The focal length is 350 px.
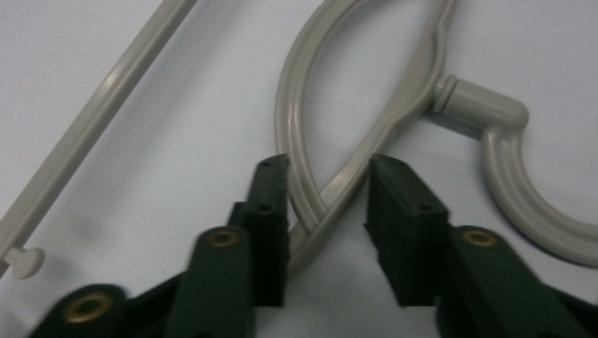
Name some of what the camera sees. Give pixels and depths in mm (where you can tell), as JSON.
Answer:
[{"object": "grey plastic hanger", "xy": [376, 121]}, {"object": "straight trouser bar", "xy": [99, 121], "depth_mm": 117}]

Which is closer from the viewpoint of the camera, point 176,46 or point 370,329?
point 370,329

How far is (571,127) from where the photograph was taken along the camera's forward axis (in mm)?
110

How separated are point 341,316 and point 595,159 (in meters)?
0.092

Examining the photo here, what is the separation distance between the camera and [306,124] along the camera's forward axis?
0.416 ft

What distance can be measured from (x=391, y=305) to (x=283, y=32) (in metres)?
0.109

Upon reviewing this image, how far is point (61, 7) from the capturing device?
168mm

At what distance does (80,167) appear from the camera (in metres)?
0.139

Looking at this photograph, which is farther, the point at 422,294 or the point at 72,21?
the point at 72,21

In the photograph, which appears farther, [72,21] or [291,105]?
[72,21]

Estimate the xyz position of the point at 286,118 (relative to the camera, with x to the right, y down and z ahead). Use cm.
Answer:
(-0.4, -1.5, 10.2)

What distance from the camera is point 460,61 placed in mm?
123

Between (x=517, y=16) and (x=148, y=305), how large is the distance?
0.148 meters

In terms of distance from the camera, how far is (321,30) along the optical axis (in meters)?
0.111

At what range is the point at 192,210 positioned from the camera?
12.5 centimetres

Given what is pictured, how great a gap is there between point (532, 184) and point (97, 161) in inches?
6.15

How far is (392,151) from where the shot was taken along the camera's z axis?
0.357 ft

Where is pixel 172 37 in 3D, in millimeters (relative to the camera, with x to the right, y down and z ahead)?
(-56, -58, 150)
